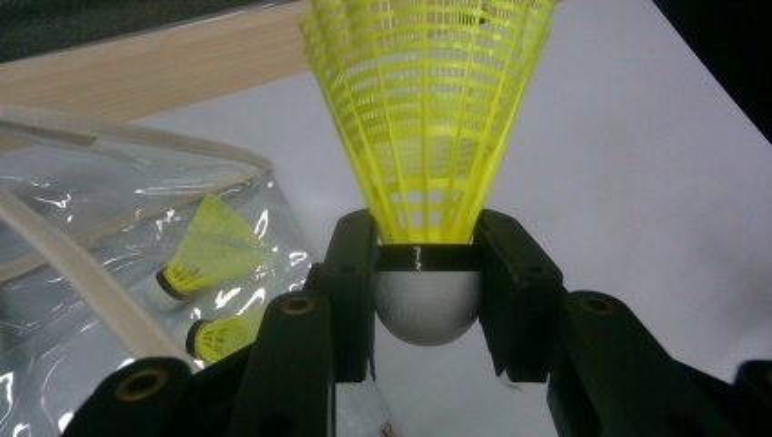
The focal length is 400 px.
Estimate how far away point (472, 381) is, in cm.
30.8
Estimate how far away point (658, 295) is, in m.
0.37
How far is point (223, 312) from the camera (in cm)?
28.5
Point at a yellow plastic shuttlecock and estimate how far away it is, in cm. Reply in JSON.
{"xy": [221, 252], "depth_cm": 26.8}
